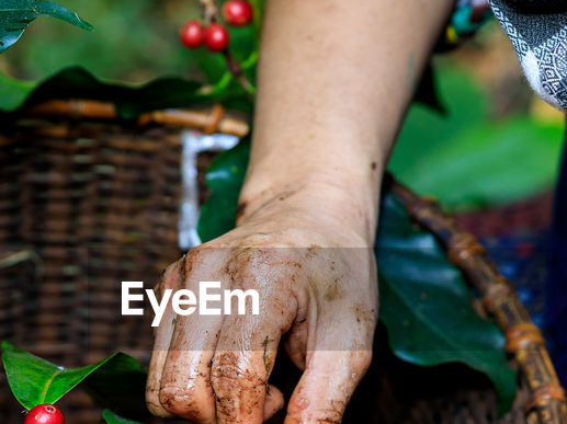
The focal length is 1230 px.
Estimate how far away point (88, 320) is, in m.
0.874
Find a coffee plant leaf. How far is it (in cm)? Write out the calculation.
Pixel: (434, 306)
Opposite edges: (382, 205), (505, 410)
Apparent span = sqrt((505 - 382)^2 + (410 - 205)^2) = 239 px
Actual span: about 13.2 cm
Distance from the camera = focal length * actual span / apparent span = 1230 * 13.2 / 239 = 67.9 cm
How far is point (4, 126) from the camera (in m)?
0.753
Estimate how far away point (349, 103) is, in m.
0.676
